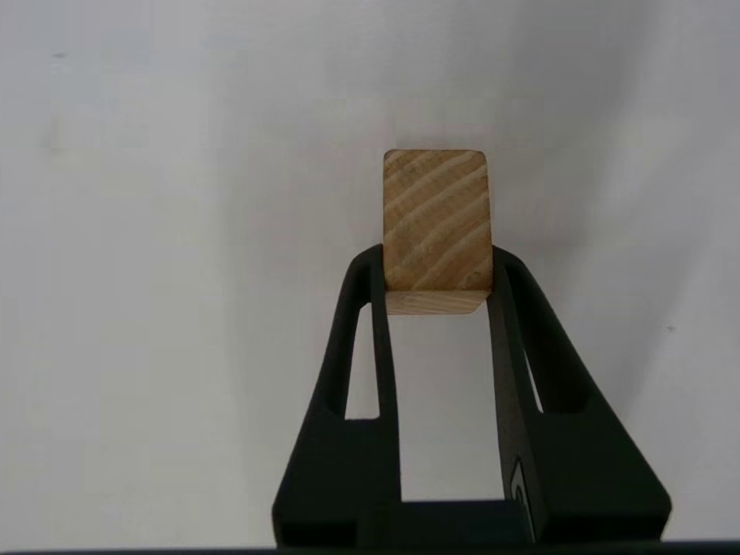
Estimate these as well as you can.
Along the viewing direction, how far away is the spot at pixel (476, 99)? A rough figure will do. ~13 cm
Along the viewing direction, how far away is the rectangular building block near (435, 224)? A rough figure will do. ~11 cm
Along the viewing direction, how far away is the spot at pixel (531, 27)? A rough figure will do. ~12 cm
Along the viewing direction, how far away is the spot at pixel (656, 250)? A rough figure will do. ~14 cm
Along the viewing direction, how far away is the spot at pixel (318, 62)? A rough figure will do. ~13 cm
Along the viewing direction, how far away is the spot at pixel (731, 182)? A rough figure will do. ~13 cm
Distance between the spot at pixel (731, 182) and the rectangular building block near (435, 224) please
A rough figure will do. ~9 cm
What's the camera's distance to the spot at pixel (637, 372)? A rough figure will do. ~17 cm
